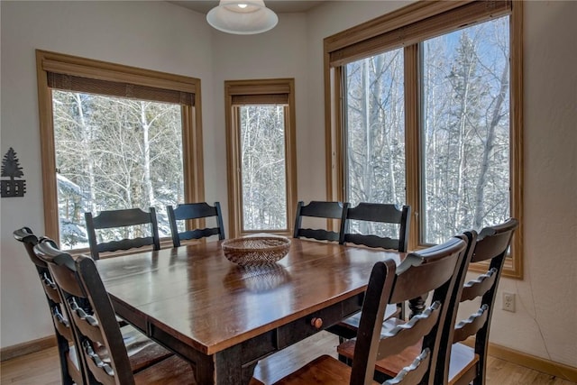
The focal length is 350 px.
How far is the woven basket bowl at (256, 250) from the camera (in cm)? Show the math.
Edges: (222, 251), (289, 249)
Real size ≈ 30.0 cm
Size in pixels = √((289 − 222)² + (251 − 249)²) = 67 px
Depth = focal length × real size ÷ size in pixels = 350 × 30.0 ÷ 67 = 156.7 cm
